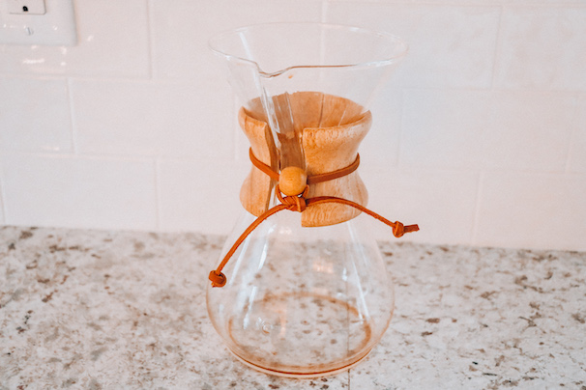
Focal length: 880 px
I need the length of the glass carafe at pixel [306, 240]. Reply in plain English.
It's about 0.222 m long.
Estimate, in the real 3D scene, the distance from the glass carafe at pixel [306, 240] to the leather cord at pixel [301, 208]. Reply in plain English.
About 0.049 m.
